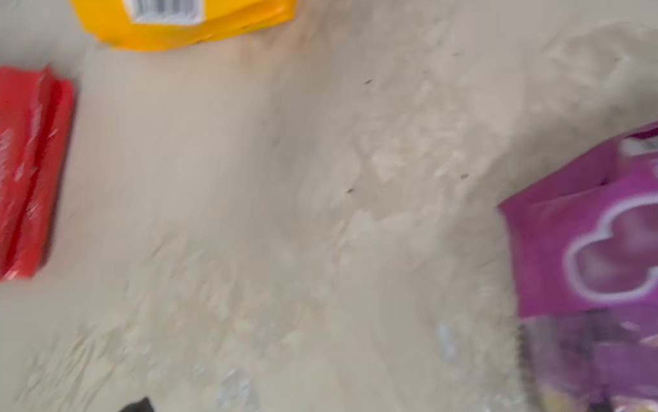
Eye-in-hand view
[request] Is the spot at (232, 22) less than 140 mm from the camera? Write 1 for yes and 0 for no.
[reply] 0
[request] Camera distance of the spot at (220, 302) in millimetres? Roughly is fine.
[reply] 264 mm
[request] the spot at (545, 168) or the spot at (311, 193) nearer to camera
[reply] the spot at (545, 168)
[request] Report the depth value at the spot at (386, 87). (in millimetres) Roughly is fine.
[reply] 240 mm
